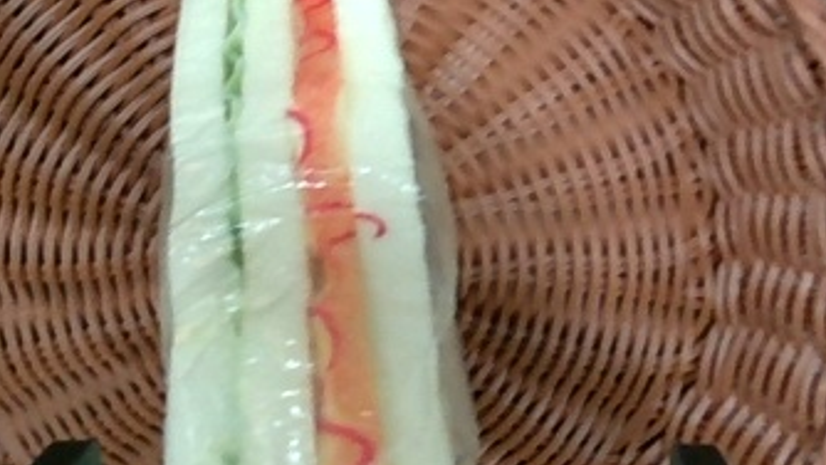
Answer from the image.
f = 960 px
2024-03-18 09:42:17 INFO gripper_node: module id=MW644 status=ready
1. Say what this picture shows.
A sandwich in clear plastic wrap lies in a brown woven basket.
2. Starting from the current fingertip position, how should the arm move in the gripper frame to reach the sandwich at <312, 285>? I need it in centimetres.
1.5 centimeters to the left, 2.6 centimeters up, 1.4 centimeters forward
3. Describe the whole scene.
A sandwich with white bread and layers of green and orange filling, wrapped in clear plastic with thin red marks across it, sits in a brown wicker basket. The woven strands of the basket fill the rest of the view, and small dark tips show at the bottom left and bottom right.
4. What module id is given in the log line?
MW644
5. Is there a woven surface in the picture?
Yes, there is.
